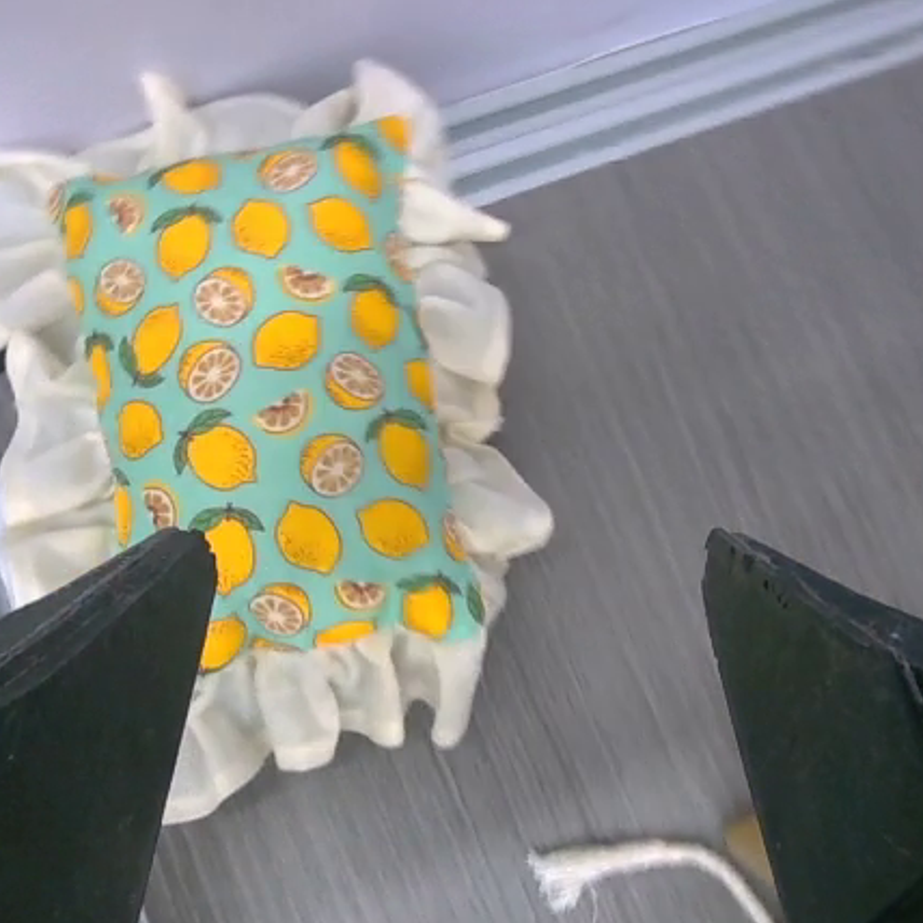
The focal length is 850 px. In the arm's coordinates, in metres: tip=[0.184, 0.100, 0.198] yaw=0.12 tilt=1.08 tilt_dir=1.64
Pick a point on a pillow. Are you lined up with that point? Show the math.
Pillow: pixel (268, 701)
Spot straight below the gripper: (417, 589)
Error right in the picture ≈ -0.049 m
Error up in the picture ≈ -0.036 m
Picture right, in the arm's axes = (cos(yaw), sin(yaw)) = (cos(0.12), sin(0.12)) = (0.993, 0.120)
Picture up, in the arm's axes = (-sin(yaw), cos(yaw)) = (-0.120, 0.993)
Move = error right × picture right + error up × picture up = -0.049 × (0.993, 0.120) + (-0.036) × (-0.120, 0.993) = (-0.044, -0.042) m
Target = tip + move = (0.184, 0.100) + (-0.044, -0.042) = (0.140, 0.058) m
Length of the move = √((-0.044)² + (-0.042)²) = 0.061 m
Lined up (within 0.02 m)? 0.061 ≥ 0.02, so no
